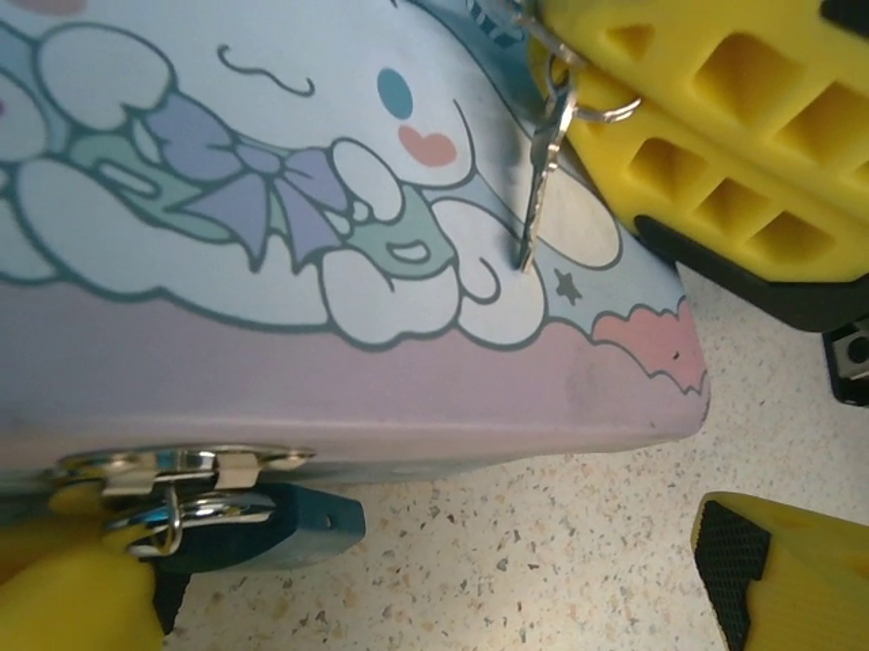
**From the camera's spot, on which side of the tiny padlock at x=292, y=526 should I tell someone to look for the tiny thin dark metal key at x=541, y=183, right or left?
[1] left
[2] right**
2

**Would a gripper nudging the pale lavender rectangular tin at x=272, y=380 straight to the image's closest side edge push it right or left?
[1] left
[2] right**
1

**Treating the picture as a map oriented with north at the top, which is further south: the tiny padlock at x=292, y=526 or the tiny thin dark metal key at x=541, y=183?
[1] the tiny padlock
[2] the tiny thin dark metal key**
1

